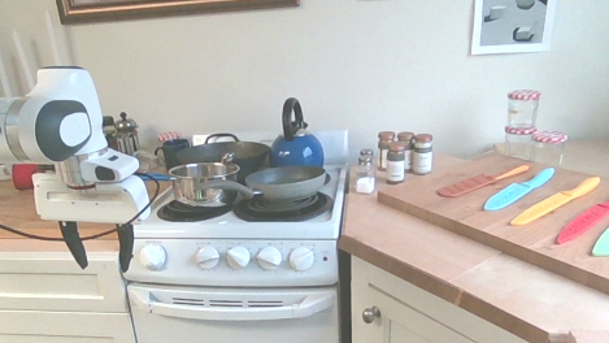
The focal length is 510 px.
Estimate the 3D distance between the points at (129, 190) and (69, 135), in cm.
13.3
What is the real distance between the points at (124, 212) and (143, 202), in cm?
3.6
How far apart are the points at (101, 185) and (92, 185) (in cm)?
2.5
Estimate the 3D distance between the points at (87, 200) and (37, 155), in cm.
16.0
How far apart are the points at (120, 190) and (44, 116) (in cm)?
17.4
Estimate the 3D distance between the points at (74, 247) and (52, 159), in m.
0.243
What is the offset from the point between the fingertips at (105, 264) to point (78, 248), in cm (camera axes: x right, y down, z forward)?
-4.4, -2.9, -1.3
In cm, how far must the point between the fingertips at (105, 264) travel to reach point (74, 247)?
6.2
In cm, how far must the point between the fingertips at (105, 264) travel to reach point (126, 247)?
6.8
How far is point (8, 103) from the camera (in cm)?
70.7
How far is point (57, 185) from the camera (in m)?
0.851
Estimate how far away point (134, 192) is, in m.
0.822
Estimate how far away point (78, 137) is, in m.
0.737
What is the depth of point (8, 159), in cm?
71.7
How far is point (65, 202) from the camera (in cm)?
86.2
